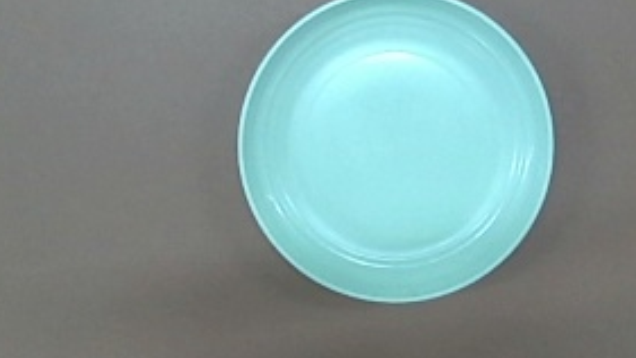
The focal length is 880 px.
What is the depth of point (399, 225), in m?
0.58
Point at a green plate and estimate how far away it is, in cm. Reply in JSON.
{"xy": [394, 146], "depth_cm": 56.8}
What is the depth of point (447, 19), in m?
0.55
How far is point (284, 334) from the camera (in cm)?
59.3
